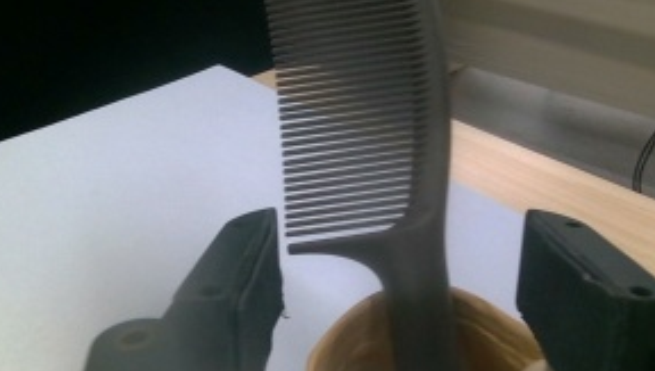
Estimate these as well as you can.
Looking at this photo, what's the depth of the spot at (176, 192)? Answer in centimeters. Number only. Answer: 33
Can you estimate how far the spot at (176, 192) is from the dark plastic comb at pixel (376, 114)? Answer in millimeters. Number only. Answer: 231
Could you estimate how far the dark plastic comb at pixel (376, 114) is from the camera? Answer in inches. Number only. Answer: 5
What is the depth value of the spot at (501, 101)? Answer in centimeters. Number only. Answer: 190
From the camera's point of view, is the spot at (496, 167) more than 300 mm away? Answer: yes
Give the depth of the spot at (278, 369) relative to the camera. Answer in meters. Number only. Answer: 0.21
